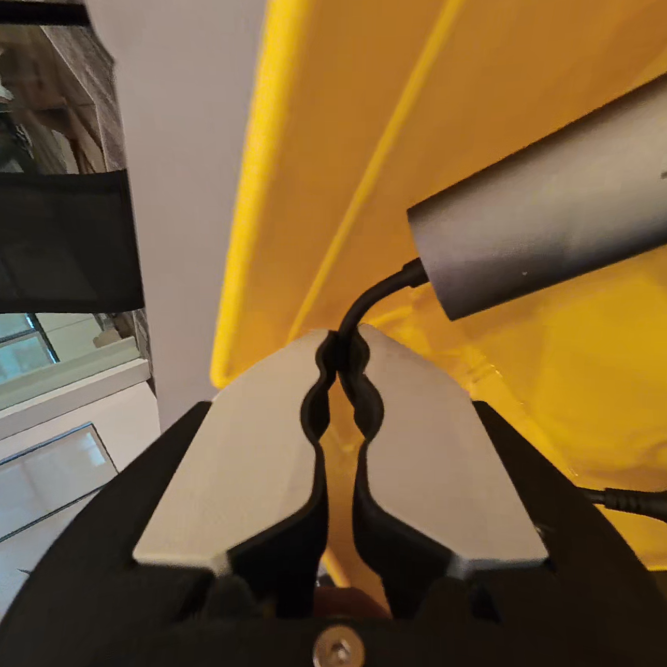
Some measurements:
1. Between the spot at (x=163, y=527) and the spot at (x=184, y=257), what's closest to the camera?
the spot at (x=163, y=527)
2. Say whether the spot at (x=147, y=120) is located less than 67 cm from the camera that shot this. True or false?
true
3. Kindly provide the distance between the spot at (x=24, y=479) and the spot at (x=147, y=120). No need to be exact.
around 503 cm
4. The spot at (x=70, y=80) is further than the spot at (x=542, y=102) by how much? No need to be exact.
around 282 cm
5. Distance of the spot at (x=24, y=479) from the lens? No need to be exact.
around 412 cm
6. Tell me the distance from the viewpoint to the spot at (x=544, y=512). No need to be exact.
around 7 cm
